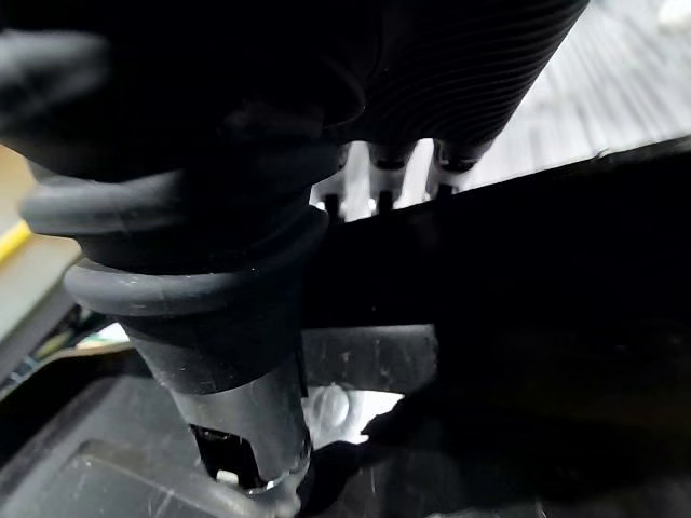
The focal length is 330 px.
How far back from the lens is the black housing located at (x=517, y=281)? (in millimetres) Roughly is fine.
82 mm

Tell me the distance between the camera and the spot at pixel (x=218, y=292). (in millimetres) Roughly is fine.
50 mm

I'm wondering how far the black housing located at (x=517, y=281) is from the spot at pixel (x=218, y=292). (in millimetres) Roughly is fine.
72 mm

depth of the spot at pixel (x=422, y=386)
(in millimetres) Roughly is fine.
86 mm

Is the spot at pixel (x=357, y=494) in excess of 200 mm from the lens?
nope

What distance is the spot at pixel (x=678, y=413) from the camera at? (in millimetres) Roughly is fine.
60 mm

